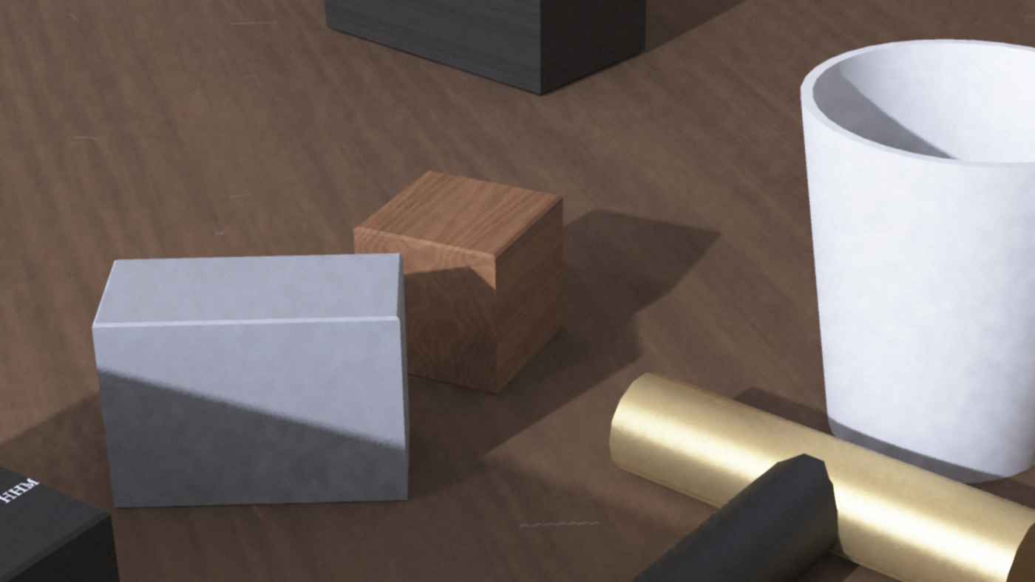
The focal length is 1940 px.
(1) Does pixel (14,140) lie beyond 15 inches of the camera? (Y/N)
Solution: Y
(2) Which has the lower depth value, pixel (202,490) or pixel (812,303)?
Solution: pixel (202,490)
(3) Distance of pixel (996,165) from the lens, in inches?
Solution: approx. 17.8 inches
